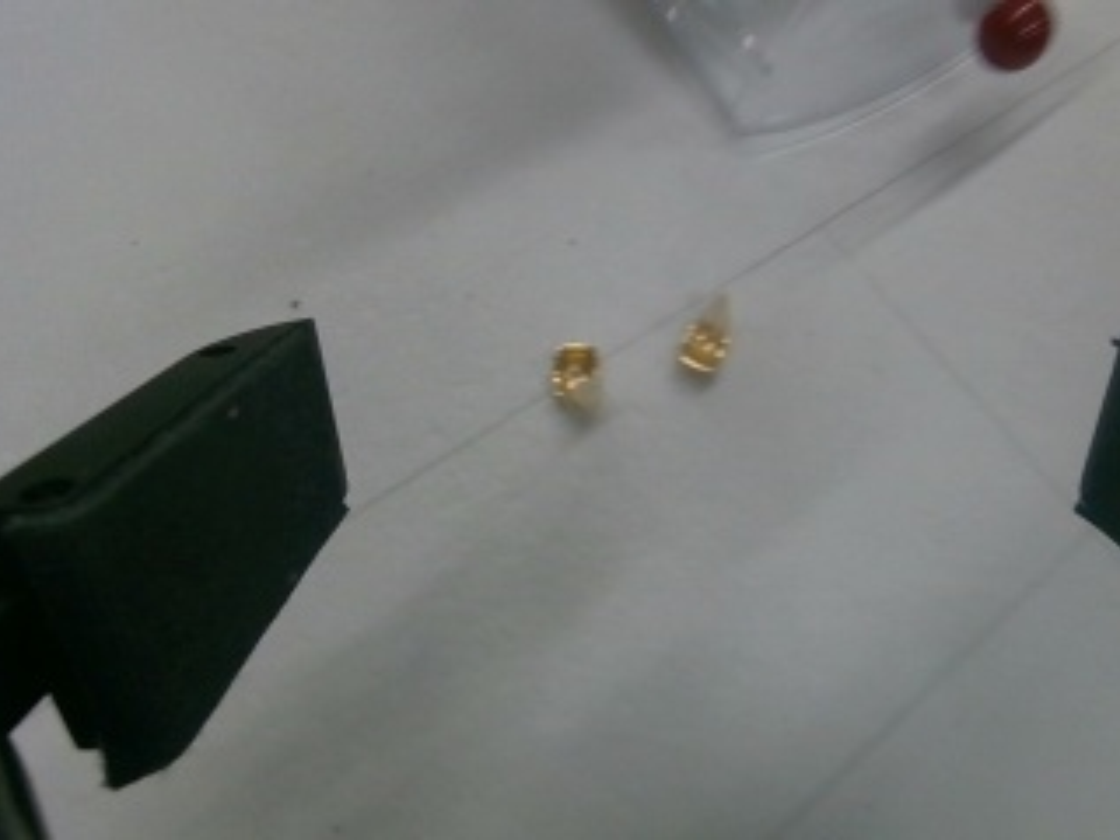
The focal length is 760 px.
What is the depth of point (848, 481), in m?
0.160
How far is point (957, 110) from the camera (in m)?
0.204
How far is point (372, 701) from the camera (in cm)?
13.3
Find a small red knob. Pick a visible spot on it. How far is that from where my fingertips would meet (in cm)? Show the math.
Where the fingertips would meet: pixel (695, 387), depth ≈ 10.8 cm
Small red knob: pixel (1013, 36), depth ≈ 17.2 cm
Forward = object depth - fingertip depth = 17.2 - 10.8 = 6.4 cm
Right of the fingertips ≈ 7.5 cm
Down from the fingertips ≈ -8.3 cm
Straight-line distance = √(forward² + right² + down²) = √(6.4² + 7.5² + (-8.3)²) = 12.9 cm
